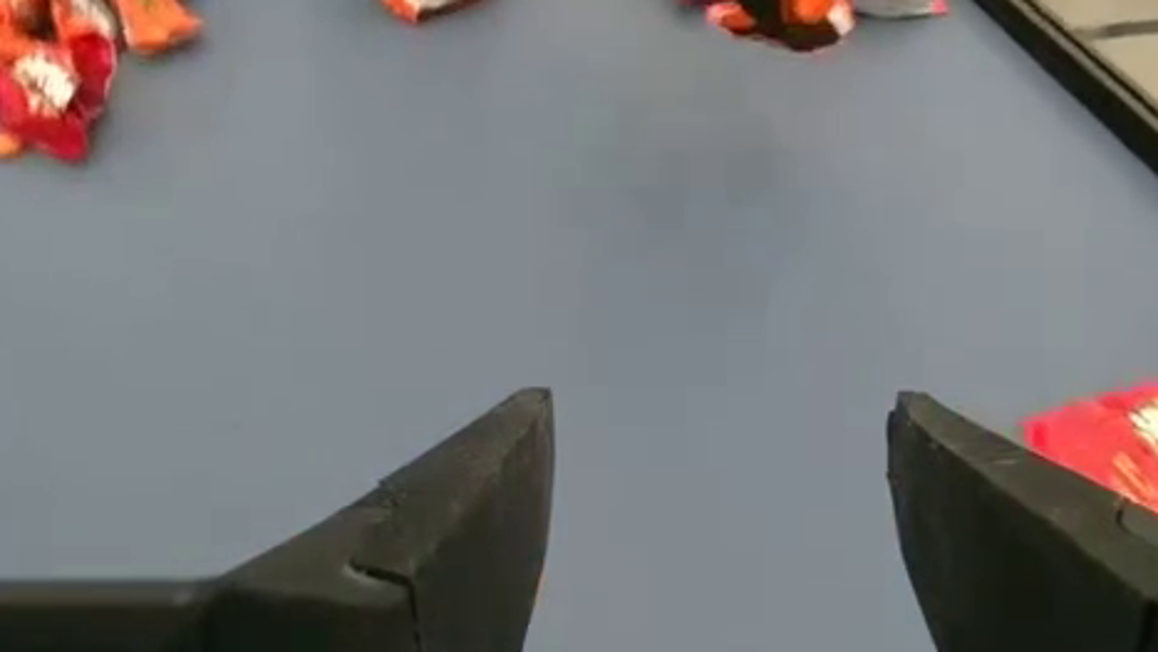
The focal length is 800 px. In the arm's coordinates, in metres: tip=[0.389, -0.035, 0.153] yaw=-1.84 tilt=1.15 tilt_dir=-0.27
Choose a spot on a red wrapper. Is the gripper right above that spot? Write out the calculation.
Red wrapper: pixel (43, 92)
Spot straight below the gripper: below the image
Gap right in the image ≈ -0.293 m
Gap up in the image ≈ 0.257 m
Image right, in the arm's axes = (cos(yaw), sin(yaw)) = (cos(-1.84), sin(-1.84)) = (-0.266, -0.964)
Image up, in the arm's axes = (-sin(yaw), cos(yaw)) = (0.964, -0.266)
Move = gap right × image right + gap up × image up = -0.293 × (-0.266, -0.964) + 0.257 × (0.964, -0.266) = (0.326, 0.214) m
Target = tip + move = (0.389, -0.035) + (0.326, 0.214) = (0.715, 0.179) m
Distance to move = √(0.326² + 0.214²) = 0.390 m
Lined up (within 0.02 m)? 0.390 ≥ 0.02, so no
